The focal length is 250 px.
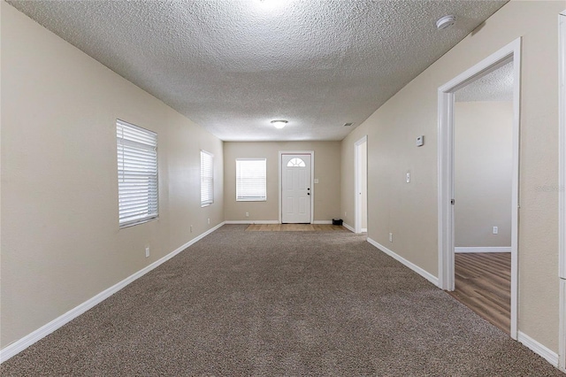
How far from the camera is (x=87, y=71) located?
241cm

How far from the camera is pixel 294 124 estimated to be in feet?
17.4

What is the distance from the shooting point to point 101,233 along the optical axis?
2.54 metres

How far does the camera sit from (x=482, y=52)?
82.3 inches

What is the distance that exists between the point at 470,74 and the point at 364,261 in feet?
8.43

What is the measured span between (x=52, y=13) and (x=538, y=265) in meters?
3.75

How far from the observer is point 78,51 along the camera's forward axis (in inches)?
90.8

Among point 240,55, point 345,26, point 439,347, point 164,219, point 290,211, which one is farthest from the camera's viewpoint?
point 290,211

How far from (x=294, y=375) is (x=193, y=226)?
397cm

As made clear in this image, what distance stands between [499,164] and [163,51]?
5084 mm

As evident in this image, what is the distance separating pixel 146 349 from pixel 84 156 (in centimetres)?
178

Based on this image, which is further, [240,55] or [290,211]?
[290,211]

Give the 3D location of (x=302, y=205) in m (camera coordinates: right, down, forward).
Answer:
(0.58, 0.51, 7.46)

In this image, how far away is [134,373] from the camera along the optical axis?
1.48 metres

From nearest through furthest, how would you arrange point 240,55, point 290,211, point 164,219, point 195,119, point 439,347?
point 439,347
point 240,55
point 164,219
point 195,119
point 290,211

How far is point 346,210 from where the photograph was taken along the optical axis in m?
6.86

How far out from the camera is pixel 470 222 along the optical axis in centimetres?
418

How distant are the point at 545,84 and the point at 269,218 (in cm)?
640

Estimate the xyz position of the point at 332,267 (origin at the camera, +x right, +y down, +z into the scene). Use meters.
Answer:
(0.67, 1.06, 3.42)

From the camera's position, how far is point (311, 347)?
1707mm

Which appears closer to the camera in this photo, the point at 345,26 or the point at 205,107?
the point at 345,26

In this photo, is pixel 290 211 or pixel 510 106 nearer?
pixel 510 106

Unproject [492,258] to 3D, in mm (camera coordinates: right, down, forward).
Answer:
(3119, 1048, 3793)
